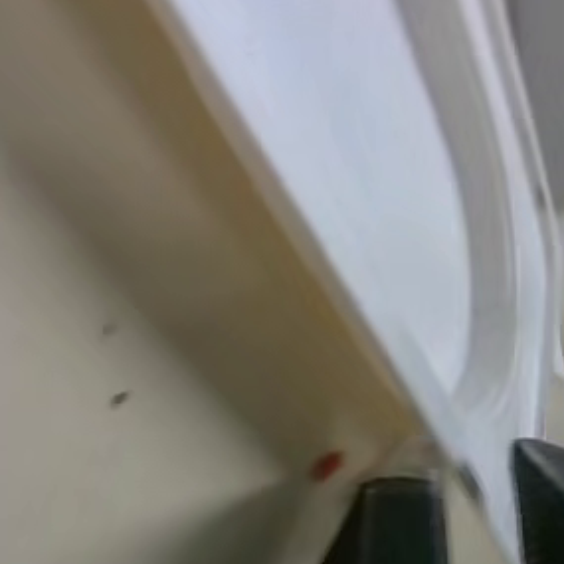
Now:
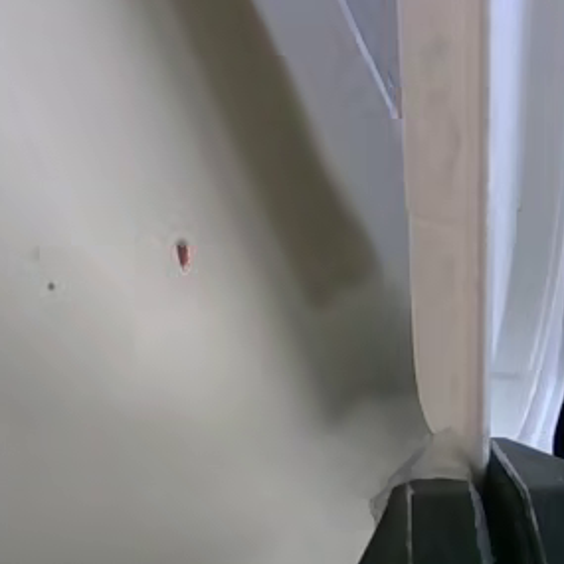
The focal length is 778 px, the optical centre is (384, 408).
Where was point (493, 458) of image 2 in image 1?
on the gripper
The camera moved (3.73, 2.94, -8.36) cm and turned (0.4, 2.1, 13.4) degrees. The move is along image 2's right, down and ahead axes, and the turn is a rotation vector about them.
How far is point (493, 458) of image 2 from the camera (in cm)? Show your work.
Same point in image 1: it moves with the camera, so can't triangulate
Estimated depth ~ 8.5 cm
